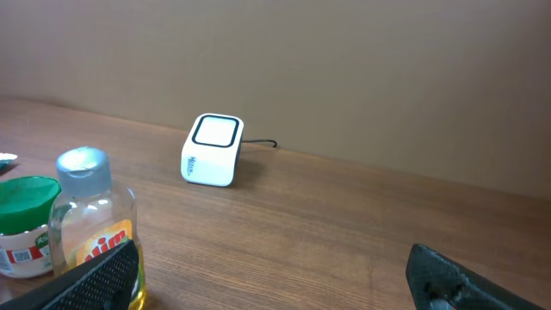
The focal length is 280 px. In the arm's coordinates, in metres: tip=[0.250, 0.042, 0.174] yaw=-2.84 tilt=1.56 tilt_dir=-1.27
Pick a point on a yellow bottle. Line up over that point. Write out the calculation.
Yellow bottle: pixel (92, 215)
Where the gripper would land: below the image
Gap right in the image ≈ -0.121 m
Gap up in the image ≈ 0.087 m
Image right, in the arm's axes = (cos(yaw), sin(yaw)) = (cos(-2.84), sin(-2.84)) = (-0.955, -0.297)
Image up, in the arm's axes = (-sin(yaw), cos(yaw)) = (0.297, -0.955)
Move = gap right × image right + gap up × image up = -0.121 × (-0.955, -0.297) + 0.087 × (0.297, -0.955) = (0.141, -0.047) m
Goal = tip + move = (0.250, 0.042) + (0.141, -0.047) = (0.391, -0.005) m
Distance to move = √(0.141² + (-0.047)²) = 0.149 m
Lined up to begin with (within 0.02 m)? 0.149 ≥ 0.02, so no
